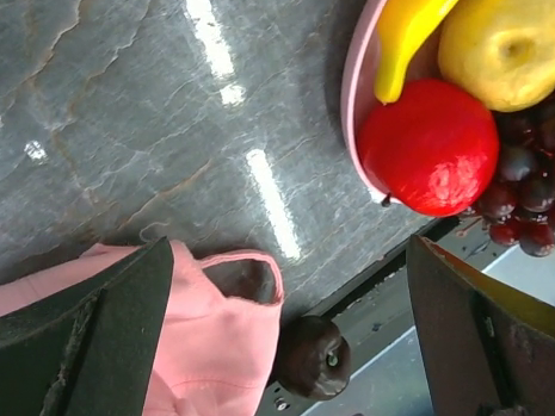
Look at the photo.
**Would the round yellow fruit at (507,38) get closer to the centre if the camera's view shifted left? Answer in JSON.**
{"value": "no"}

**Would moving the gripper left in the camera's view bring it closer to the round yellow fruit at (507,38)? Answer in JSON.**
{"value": "no"}

